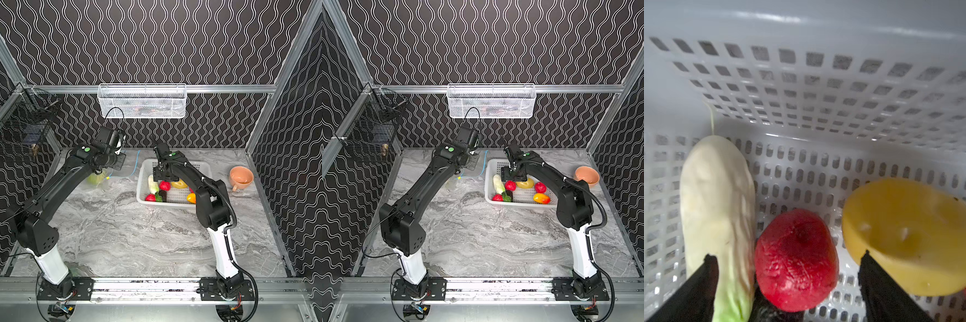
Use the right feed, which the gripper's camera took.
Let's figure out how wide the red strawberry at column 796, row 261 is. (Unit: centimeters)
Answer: ~5.3 centimeters.
